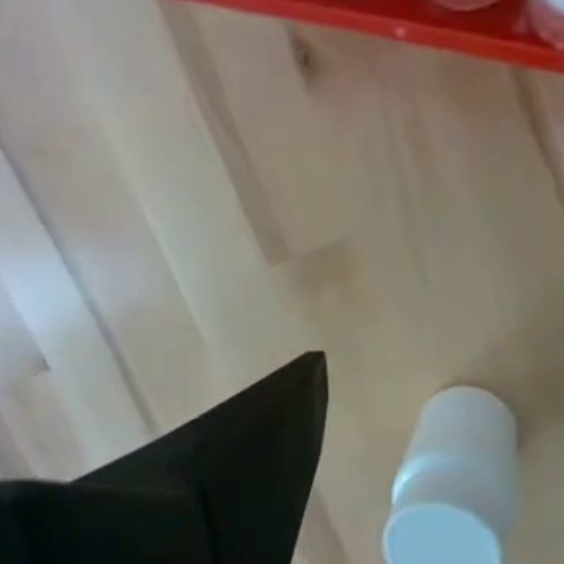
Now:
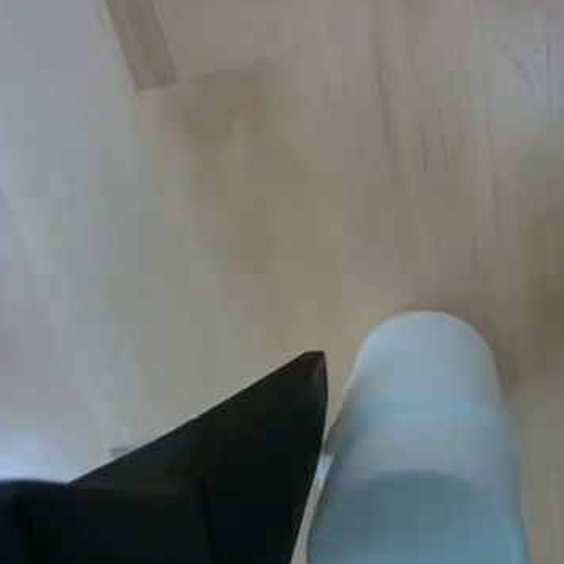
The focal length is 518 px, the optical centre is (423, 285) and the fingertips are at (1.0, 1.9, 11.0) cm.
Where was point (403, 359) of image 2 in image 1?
[443, 422]
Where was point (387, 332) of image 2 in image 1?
[433, 403]
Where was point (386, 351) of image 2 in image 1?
[431, 417]
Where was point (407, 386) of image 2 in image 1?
[444, 442]
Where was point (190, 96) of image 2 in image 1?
[301, 266]
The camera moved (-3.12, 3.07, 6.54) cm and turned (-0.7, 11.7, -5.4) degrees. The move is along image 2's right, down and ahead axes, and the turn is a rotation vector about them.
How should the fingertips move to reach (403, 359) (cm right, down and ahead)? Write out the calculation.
Match in image 1: (443, 422)
Lens distortion: small
With the camera's turn undone = (443, 422) rotated by (0.7, -11.7, 5.4) degrees = (324, 414)
Shift in x = 324 - 403 = -79 px
Pixels from centre = 324 - 423 = -99 px
Depth = (focal length * move right - pixels from centre * move ahead) / shift = (518 * (-3.12) - (-99) * 6.54) / (-79) = (-1616.16 - (-647.46)) / (-79) = -968.7 / (-79) = 12.3 cm
Right of the camera = (x - centre x) * depth / focal length = (403 - 423) * 12.3 / 518 = -0.5 cm
Down from the camera = (y - centre y) * depth / focal length = (359 - 285) * 12.3 / 518 = 1.8 cm
Offset = (right, down, depth) - fingertips = (-0.5, 1.8, 12.3) - (1.0, 1.9, 11.0) = (-1.5, -0.1, 1.3) cm
Would the fingertips close on that exact spot? maybe
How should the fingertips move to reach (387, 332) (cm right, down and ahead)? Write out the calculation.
Match in image 1: (433, 403)
Lens distortion: small
With the camera's turn undone = (433, 403) rotated by (0.7, -11.7, 5.4) degrees = (315, 394)
Shift in x = 315 - 387 = -72 px
Pixels from centre = 315 - 423 = -108 px
Depth = (focal length * move right - pixels from centre * move ahead) / shift = (518 * (-3.12) - (-108) * 6.54) / (-72) = (-1616.16 - (-706.32)) / (-72) = -909.84 / (-72) = 12.6 cm
Right of the camera = (x - centre x) * depth / focal length = (387 - 423) * 12.6 / 518 = -0.9 cm
Down from the camera = (y - centre y) * depth / focal length = (332 - 285) * 12.6 / 518 = 1.1 cm
Offset = (right, down, depth) - fingertips = (-0.9, 1.1, 12.6) - (1.0, 1.9, 11.0) = (-1.9, -0.8, 1.6) cm
Would the fingertips close on that exact spot? no
